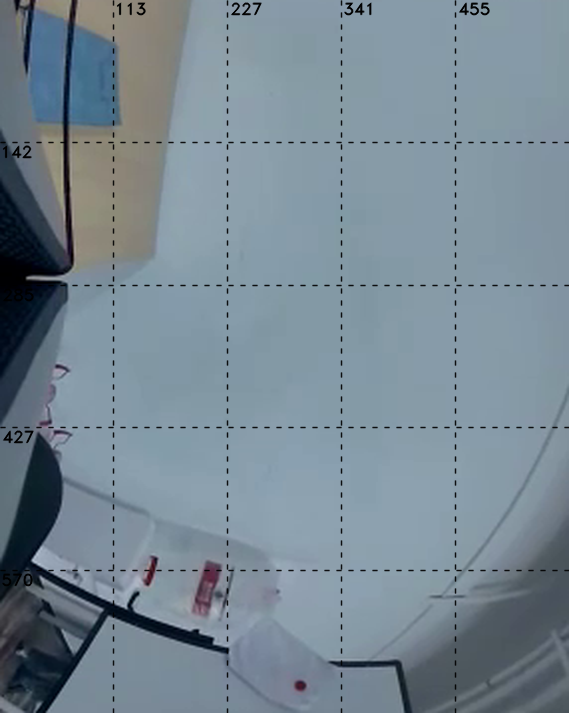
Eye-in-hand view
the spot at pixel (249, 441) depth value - 88 cm.
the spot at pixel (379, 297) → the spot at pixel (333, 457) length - 47 cm.
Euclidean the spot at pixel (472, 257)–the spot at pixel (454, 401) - 38 cm.
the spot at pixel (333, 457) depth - 90 cm.
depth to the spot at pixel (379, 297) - 73 cm.
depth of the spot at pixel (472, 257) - 69 cm.
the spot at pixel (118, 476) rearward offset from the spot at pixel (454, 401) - 14 cm.
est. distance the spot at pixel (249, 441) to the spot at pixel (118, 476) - 52 cm.
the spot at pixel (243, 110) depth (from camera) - 55 cm.
